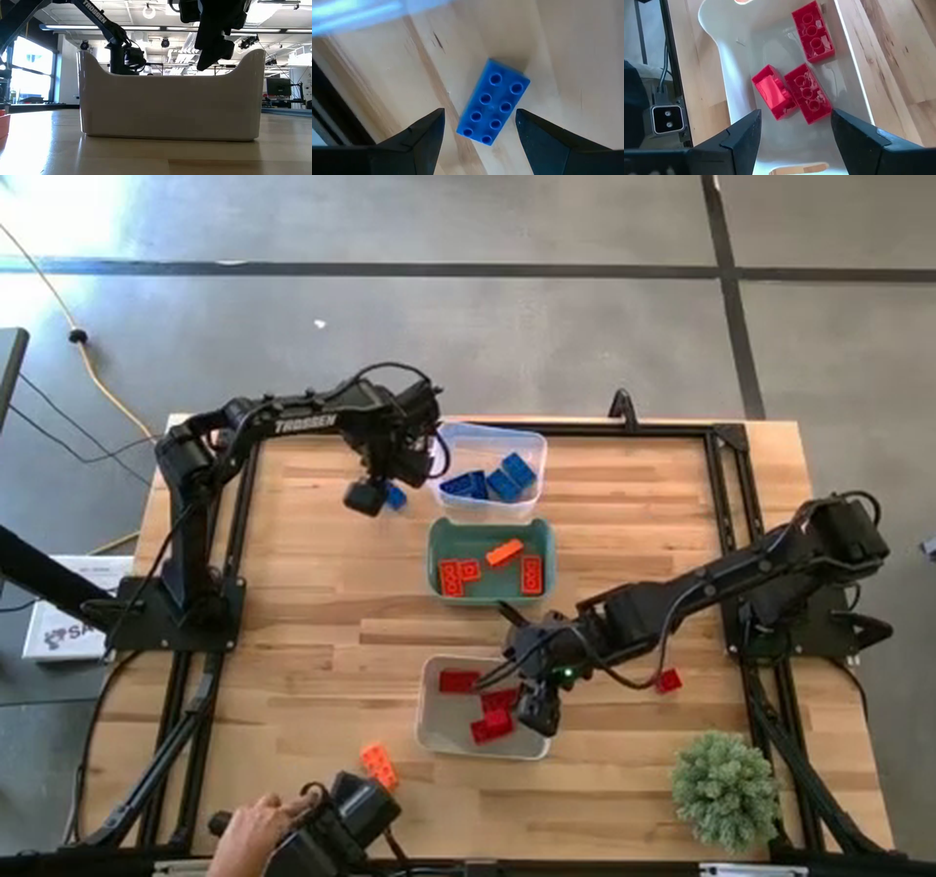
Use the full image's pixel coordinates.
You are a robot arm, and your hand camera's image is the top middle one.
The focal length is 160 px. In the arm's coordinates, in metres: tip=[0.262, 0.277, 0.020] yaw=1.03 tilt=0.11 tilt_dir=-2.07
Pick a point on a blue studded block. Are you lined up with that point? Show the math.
Blue studded block: at (493, 108)
Spot straight below the gripper: (484, 109)
Gap right in the picture: about 0.008 m
Gap up in the picture: about 0.001 m
Picture right, in the arm's axes = (cos(yaw), sin(yaw)) = (cos(1.03), sin(1.03)) = (0.515, 0.857)
Picture up, in the arm's axes = (-sin(yaw), cos(yaw)) = (-0.857, 0.515)
Move = gap right * picture right + gap up * picture up = 0.008 * (0.515, 0.857) + 0.001 * (-0.857, 0.515) = (0.003, 0.007) m
Goal = tip + move = (0.262, 0.277) + (0.003, 0.007) = (0.265, 0.284) m
Distance to move = sqrt(0.003^2 + 0.007^2) = 0.008 m
Lined up (within 0.02 m)? 0.008 < 0.02, so yes
